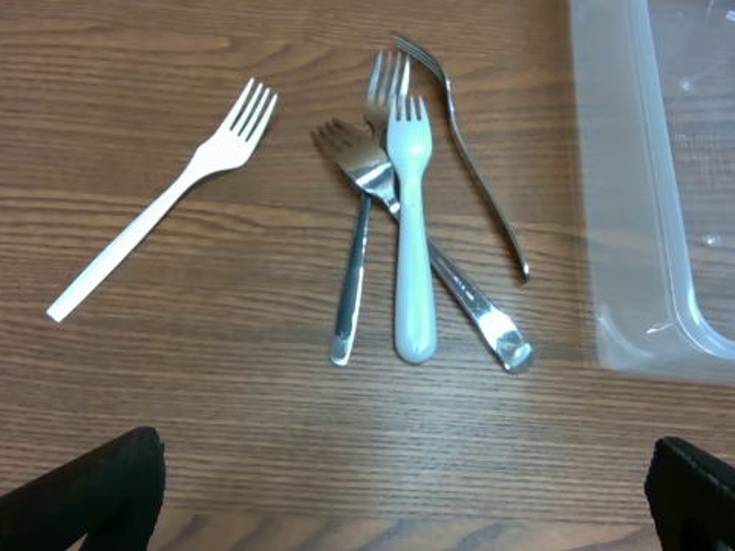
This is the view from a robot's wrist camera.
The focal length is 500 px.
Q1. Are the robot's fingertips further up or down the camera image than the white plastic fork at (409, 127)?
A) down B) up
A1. A

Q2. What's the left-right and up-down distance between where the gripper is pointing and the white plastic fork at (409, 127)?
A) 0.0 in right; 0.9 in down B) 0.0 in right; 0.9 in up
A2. B

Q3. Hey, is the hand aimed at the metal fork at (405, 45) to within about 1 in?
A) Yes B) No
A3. B

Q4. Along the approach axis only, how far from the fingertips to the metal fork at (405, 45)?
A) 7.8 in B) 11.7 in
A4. B

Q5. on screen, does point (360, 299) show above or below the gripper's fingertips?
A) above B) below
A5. A

